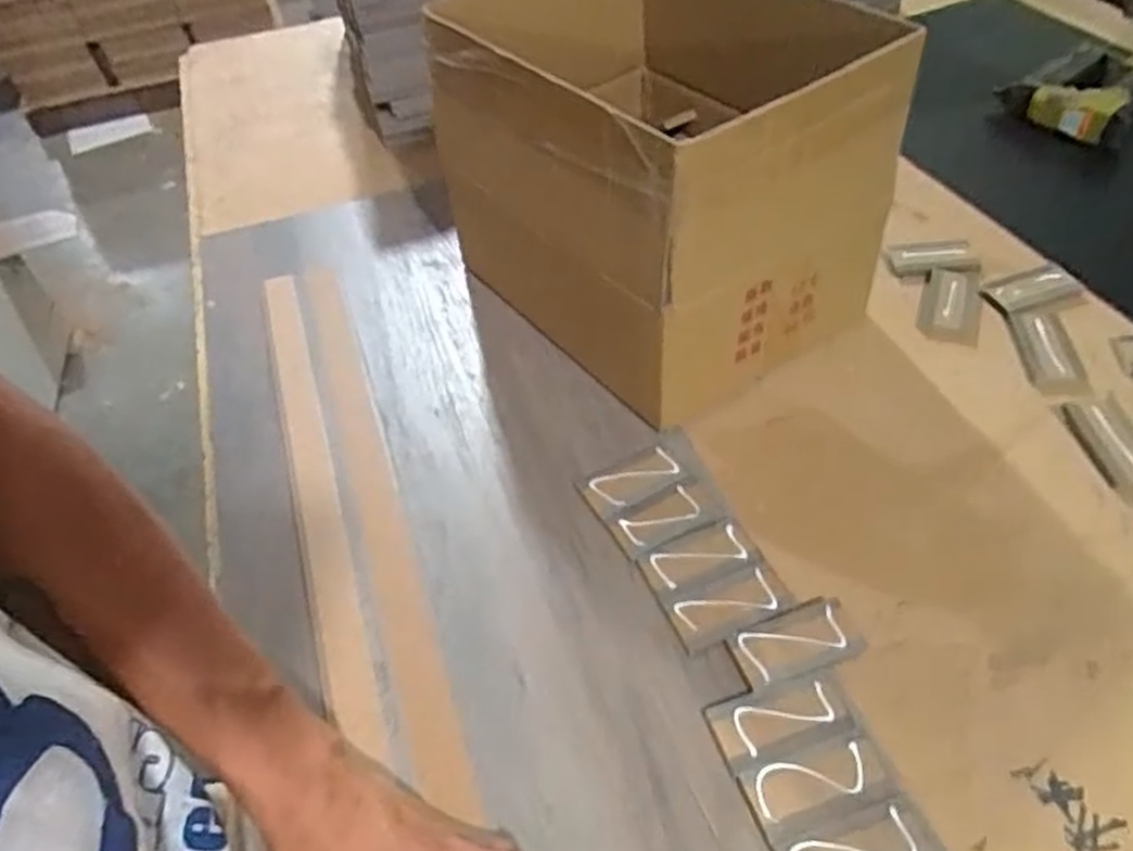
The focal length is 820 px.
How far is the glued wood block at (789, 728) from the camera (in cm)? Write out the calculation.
Endpoints: (715, 742), (840, 693)
True size: about 7.9 cm
Size in the image = sqrt((840 - 715)^2 + (742 - 693)^2) = 134 px
Distance from the camera = focal length * true size / size in the image = 820 * 7.9 / 134 = 48.3 cm
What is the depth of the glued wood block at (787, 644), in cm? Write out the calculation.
Endpoints: (739, 671), (853, 631)
True size: about 7.6 cm
Size in the image = sqrt((853 - 739)^2 + (671 - 631)^2) = 121 px
Distance from the camera = focal length * true size / size in the image = 820 * 7.6 / 121 = 51.5 cm
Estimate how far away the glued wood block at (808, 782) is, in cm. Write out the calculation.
Endpoints: (753, 813), (881, 754)
True size: about 7.9 cm
Size in the image = sqrt((881 - 753)^2 + (813 - 754)^2) = 141 px
Distance from the camera = focal length * true size / size in the image = 820 * 7.9 / 141 = 45.9 cm
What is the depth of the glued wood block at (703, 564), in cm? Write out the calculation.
Endpoints: (647, 580), (746, 536)
True size: about 7.5 cm
Size in the image = sqrt((746 - 647)^2 + (580 - 536)^2) = 108 px
Distance from the camera = focal length * true size / size in the image = 820 * 7.5 / 108 = 56.9 cm
